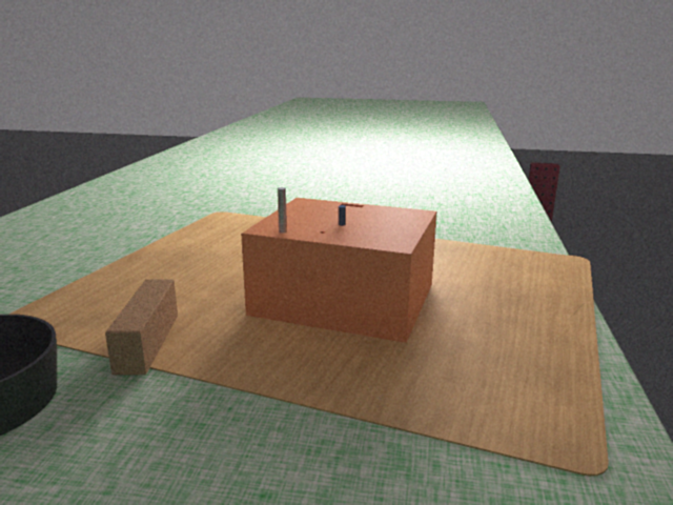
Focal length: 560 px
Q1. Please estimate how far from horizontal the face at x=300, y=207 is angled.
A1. 0°.

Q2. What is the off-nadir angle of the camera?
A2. 69°.

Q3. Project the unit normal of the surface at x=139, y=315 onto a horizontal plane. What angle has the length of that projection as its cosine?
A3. 90°.

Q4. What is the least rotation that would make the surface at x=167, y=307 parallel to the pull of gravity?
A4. 0°.

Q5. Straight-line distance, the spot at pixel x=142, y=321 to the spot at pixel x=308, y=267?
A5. 116mm.

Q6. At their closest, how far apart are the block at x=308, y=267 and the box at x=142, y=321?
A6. 51mm.

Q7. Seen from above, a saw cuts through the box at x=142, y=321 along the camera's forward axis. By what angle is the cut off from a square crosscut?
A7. 89°.

